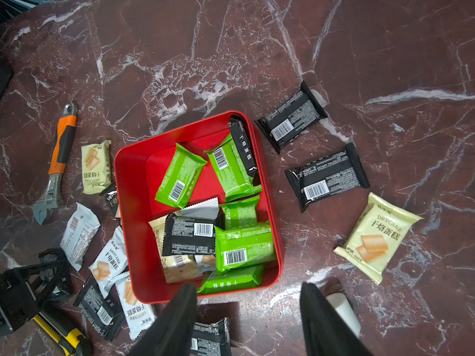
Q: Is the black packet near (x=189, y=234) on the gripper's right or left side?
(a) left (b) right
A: a
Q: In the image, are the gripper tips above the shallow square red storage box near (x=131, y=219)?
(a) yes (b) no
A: b
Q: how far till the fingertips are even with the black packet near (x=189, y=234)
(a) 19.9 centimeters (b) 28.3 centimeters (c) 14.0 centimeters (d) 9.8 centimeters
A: c
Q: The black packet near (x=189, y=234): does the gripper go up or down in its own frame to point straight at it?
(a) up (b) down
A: b
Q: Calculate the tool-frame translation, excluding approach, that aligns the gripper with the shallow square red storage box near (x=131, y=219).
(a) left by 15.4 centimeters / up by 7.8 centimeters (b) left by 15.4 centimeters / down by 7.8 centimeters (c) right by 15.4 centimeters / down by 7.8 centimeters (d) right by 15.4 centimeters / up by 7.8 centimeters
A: b
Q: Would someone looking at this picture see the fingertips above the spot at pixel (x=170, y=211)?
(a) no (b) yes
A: a
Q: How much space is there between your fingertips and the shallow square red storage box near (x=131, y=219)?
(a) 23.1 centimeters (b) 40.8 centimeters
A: a
